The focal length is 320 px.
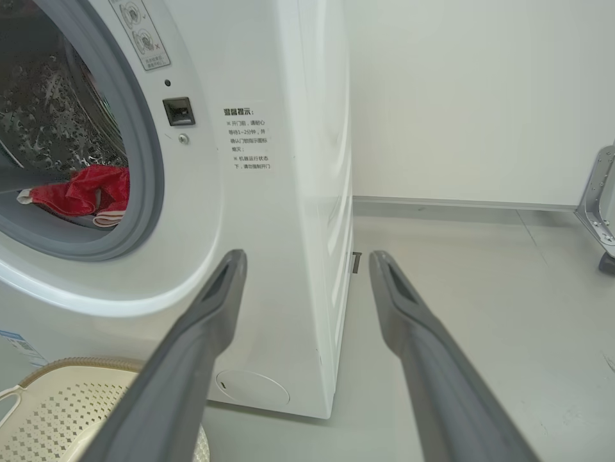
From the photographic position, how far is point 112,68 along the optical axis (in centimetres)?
23.9

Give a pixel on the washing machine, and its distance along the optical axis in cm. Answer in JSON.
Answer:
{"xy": [282, 256], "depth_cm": 29.2}

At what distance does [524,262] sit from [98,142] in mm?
993

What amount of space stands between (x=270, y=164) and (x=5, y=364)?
77.6cm

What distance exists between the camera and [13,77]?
498mm

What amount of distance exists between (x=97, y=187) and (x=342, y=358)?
0.490 meters

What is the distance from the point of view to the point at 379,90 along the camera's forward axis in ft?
2.403

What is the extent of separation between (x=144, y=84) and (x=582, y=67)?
0.787 m

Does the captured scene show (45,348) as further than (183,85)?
Yes

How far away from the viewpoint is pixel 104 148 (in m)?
0.669

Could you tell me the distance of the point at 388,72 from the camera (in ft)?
2.321

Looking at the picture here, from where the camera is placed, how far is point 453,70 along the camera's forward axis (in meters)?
0.679

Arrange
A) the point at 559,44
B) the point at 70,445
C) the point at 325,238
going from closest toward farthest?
the point at 325,238, the point at 70,445, the point at 559,44

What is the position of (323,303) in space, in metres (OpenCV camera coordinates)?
(0.017, 0.083, 0.365)

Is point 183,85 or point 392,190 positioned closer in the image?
point 183,85

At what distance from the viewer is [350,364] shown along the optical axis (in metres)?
0.557

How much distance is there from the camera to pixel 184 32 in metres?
0.203

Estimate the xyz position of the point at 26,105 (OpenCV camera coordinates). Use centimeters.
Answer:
(-48.7, -21.8, 52.7)
